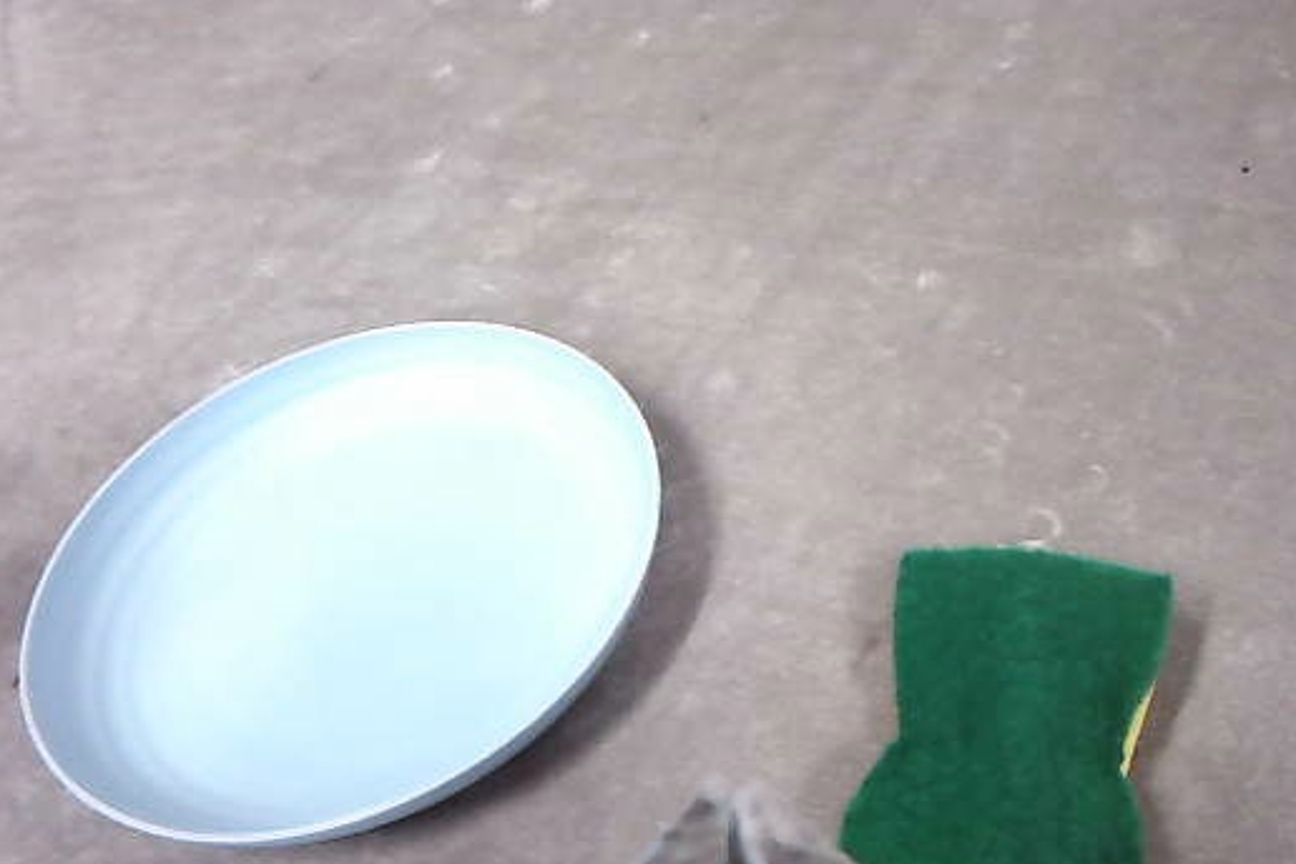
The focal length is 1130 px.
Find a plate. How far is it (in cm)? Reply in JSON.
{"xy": [360, 573], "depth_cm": 36.9}
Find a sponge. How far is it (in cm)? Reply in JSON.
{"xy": [993, 825], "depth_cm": 24.9}
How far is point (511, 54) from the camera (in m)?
0.573
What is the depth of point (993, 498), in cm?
34.7
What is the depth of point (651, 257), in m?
0.451
